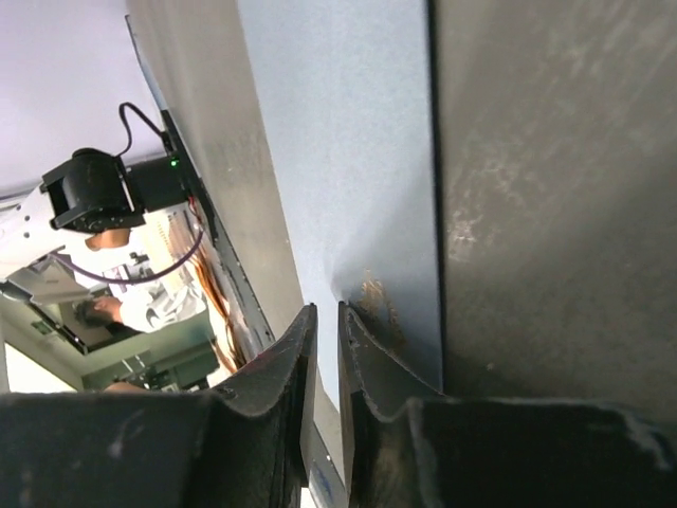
> Looking at this photo, what's the depth of point (413, 24)? Tell me briefly.
That's 2.9 inches.
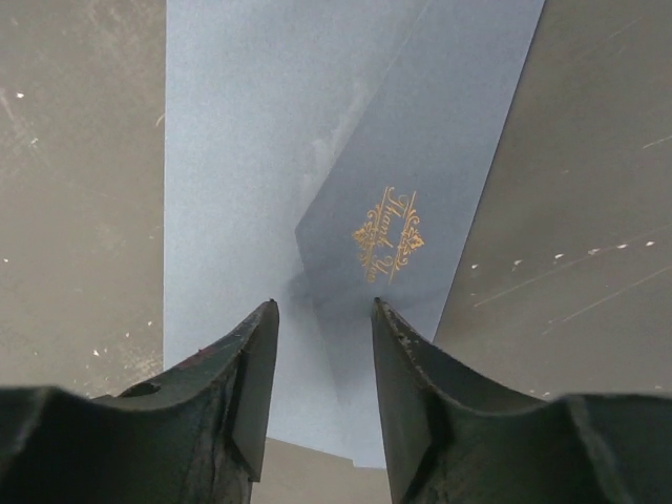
> Looking at this photo, what's the depth of point (620, 276)? Tell me briefly.
That's 5.5 inches.
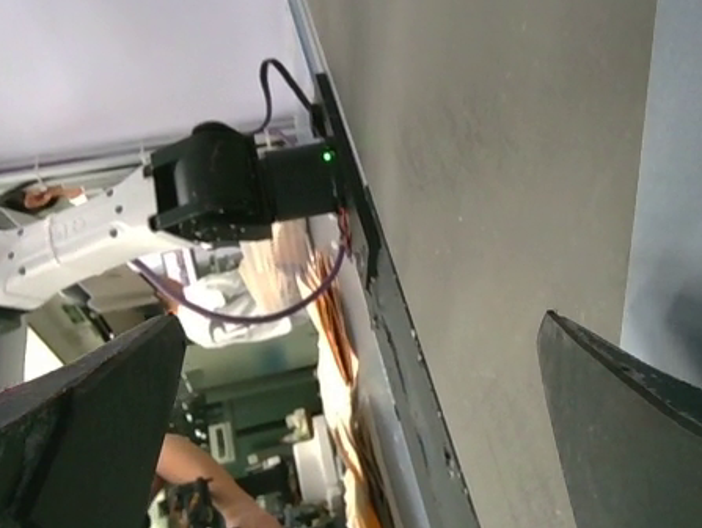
> Looking at this photo, what's the depth of point (58, 214)? Tell me briefly.
That's 20.7 inches.
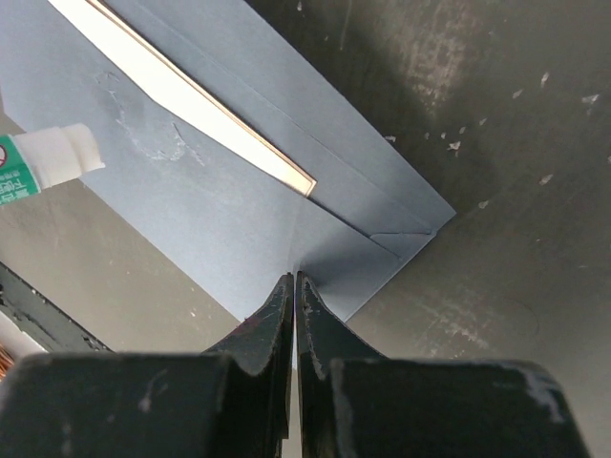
> Looking at this photo, what's the depth of point (20, 166)? Tell me briefly.
That's 4.4 inches.
